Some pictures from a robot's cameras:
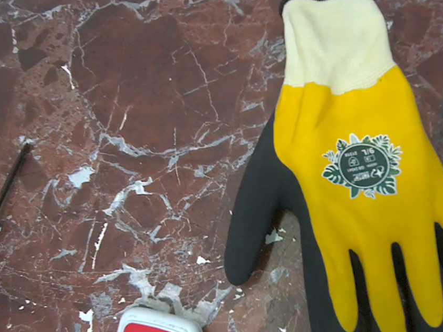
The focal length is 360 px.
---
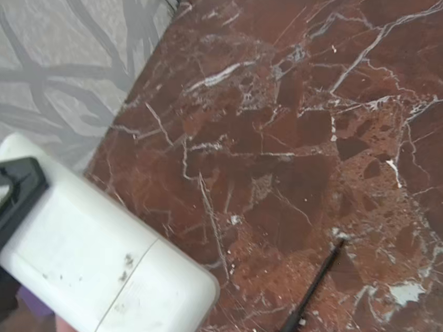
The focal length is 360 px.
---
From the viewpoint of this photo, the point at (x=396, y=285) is 23.4 centimeters away.
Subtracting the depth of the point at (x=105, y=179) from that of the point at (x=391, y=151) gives -28.0 centimeters.
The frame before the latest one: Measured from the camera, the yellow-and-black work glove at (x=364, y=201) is 19.5 centimeters away.
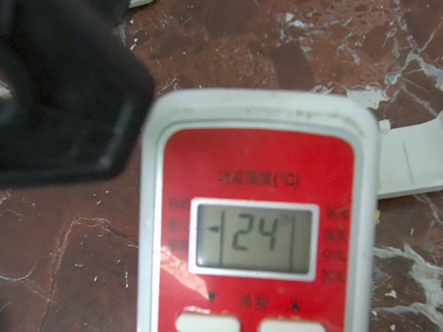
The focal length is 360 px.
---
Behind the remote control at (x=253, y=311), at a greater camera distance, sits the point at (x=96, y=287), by 11.6 centimeters.
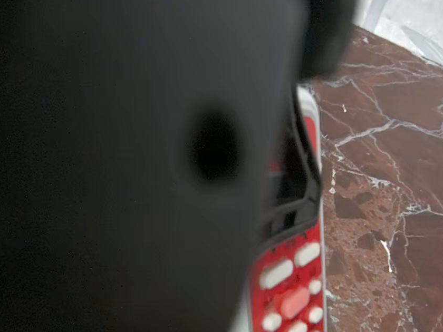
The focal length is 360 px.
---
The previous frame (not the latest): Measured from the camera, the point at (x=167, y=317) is 7.8 centimeters away.
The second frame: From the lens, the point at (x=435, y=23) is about 33.1 centimeters away.
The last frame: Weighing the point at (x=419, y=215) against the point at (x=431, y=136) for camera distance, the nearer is the point at (x=419, y=215).
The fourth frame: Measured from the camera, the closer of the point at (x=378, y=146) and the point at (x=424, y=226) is the point at (x=424, y=226).
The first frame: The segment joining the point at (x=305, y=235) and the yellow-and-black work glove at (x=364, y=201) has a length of 3.7 centimeters.
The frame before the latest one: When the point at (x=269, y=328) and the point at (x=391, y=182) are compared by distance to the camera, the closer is the point at (x=269, y=328).
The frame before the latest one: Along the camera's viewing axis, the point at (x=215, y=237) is 7.8 centimeters out.
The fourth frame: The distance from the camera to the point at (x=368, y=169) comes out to 33.2 centimeters.
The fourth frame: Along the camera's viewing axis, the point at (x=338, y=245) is 27.8 centimeters out.
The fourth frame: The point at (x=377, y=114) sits 38.4 centimeters from the camera.
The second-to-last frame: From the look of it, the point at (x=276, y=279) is 7.5 centimeters from the camera.
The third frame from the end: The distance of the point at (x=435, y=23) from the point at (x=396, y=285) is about 23.2 centimeters.
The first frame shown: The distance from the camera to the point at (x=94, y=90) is 31.3 centimeters.
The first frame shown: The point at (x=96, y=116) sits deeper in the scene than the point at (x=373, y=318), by 13.8 centimeters.
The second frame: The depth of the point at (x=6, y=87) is 62.3 centimeters.
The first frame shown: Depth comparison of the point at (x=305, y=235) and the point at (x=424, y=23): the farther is the point at (x=424, y=23).
